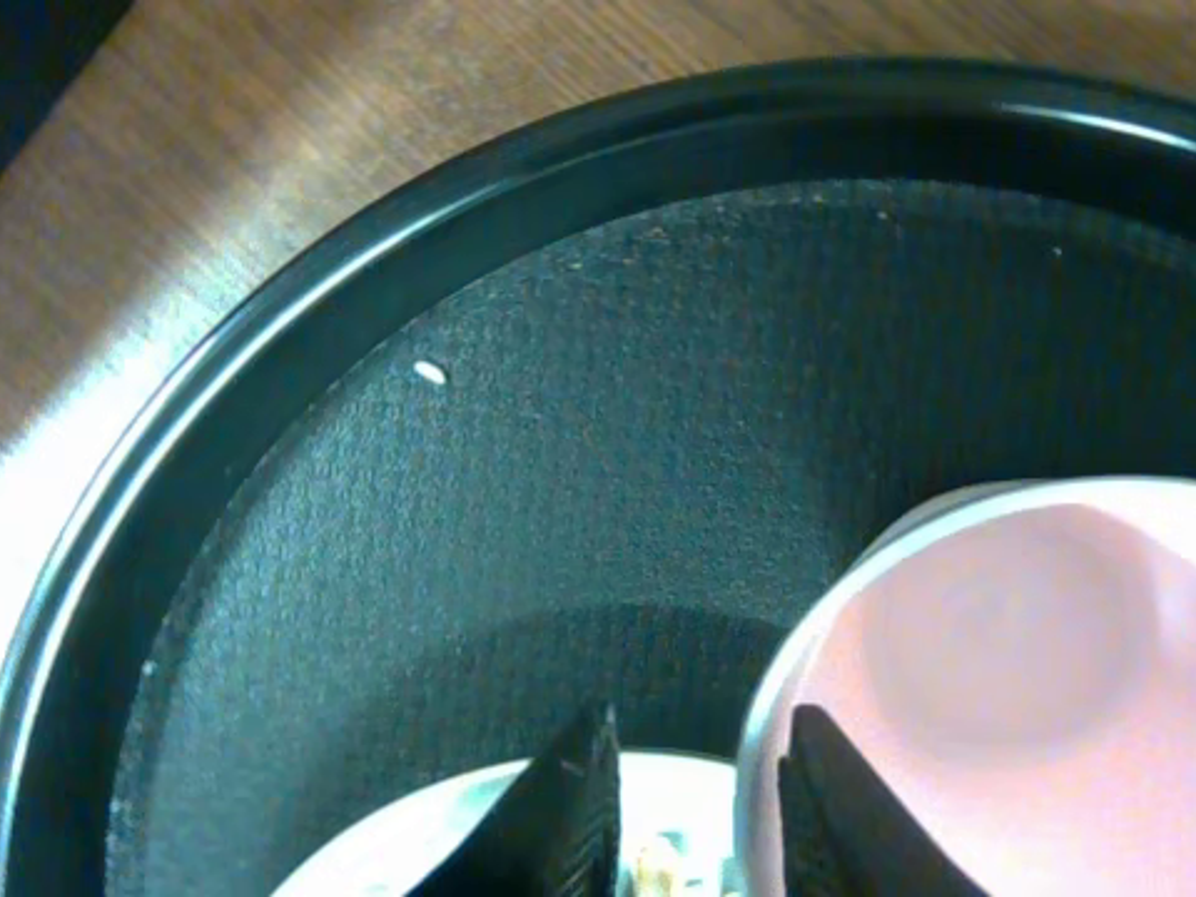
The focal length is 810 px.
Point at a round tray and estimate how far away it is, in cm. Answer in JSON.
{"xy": [798, 295], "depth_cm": 16.3}
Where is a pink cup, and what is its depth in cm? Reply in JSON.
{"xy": [1159, 693], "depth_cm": 15.0}
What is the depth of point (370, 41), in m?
0.17
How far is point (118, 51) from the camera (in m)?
0.17
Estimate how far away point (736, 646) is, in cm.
17.0
